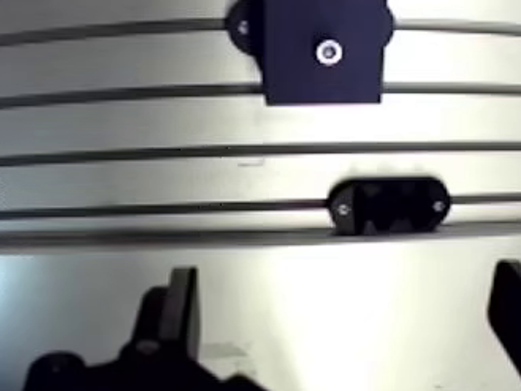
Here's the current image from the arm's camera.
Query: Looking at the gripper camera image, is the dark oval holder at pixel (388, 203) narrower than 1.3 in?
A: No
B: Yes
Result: A
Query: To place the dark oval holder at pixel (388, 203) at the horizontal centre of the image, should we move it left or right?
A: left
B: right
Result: A
